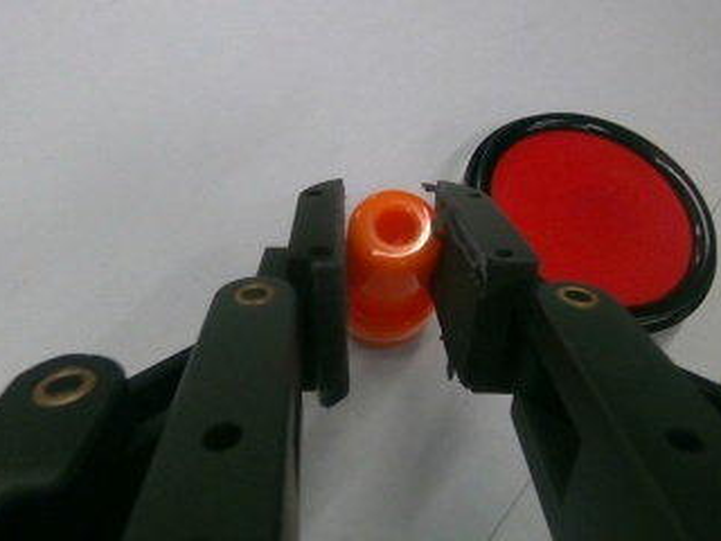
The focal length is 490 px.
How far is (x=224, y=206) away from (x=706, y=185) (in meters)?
0.147

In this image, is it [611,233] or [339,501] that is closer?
[339,501]

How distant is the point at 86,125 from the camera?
0.453 ft

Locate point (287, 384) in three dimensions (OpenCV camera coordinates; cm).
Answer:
(-0.9, 1.4, 5.8)

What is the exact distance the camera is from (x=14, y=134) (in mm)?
134

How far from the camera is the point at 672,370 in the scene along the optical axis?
2.38 inches

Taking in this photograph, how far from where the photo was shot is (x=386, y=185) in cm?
14.0

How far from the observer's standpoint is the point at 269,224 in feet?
0.427

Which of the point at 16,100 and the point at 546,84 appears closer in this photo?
the point at 16,100

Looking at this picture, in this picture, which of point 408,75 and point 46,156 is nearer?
point 46,156

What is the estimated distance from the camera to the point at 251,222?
13.0 centimetres

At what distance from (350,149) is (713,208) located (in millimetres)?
112

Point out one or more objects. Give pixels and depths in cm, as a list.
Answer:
- white table cover (104, 136): 13.7 cm
- small orange stamp (390, 264): 9.7 cm

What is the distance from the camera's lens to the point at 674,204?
0.435ft

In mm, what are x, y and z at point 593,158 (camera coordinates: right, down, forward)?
(65, -31, 137)

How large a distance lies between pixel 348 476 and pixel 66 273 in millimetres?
82

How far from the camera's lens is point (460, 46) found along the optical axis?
6.72 inches

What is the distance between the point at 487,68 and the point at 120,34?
0.398ft
